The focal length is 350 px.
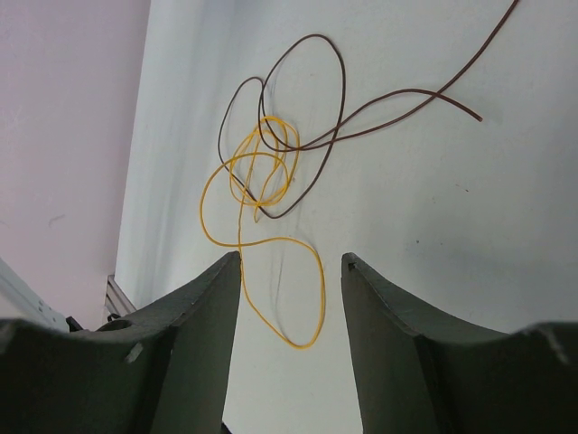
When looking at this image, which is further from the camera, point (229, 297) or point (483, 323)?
point (483, 323)

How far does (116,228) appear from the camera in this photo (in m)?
0.79

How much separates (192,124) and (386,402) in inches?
18.25

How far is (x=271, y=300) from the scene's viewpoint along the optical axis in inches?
11.98

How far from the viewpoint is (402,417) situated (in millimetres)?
73

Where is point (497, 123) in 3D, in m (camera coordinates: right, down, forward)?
(0.100, -0.047, 0.172)

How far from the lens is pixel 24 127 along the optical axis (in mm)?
664

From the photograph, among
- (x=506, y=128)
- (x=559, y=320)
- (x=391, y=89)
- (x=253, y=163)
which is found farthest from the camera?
(x=253, y=163)

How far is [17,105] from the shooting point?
0.65 metres

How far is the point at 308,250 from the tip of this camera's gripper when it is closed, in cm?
12.4

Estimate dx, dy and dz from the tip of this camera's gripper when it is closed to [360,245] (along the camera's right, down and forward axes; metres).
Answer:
(0.046, 0.000, 0.083)

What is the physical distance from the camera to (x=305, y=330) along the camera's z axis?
266 millimetres

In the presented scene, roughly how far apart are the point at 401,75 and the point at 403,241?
10.3 centimetres

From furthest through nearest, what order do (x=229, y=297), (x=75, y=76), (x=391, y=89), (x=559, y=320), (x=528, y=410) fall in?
(x=75, y=76), (x=391, y=89), (x=559, y=320), (x=229, y=297), (x=528, y=410)

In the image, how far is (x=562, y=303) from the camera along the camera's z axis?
14.5 centimetres

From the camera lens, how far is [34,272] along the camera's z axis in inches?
27.78

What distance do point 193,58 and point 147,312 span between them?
1.644ft

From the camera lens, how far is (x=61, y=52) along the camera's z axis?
0.68m

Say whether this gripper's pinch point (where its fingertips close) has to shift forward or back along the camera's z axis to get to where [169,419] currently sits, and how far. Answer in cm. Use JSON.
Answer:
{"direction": "back", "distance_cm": 7.9}

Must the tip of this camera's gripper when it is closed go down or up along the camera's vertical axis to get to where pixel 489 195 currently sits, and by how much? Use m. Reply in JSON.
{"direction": "up", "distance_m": 0.028}

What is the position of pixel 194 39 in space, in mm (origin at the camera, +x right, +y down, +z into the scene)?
(-142, -260, 507)

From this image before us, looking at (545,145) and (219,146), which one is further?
(219,146)

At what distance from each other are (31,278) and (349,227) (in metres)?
0.74

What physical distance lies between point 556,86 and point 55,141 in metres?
0.81

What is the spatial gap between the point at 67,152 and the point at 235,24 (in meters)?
0.50

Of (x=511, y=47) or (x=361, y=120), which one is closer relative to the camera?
(x=511, y=47)

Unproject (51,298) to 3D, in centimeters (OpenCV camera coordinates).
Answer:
(-50.6, 16.6, 73.0)
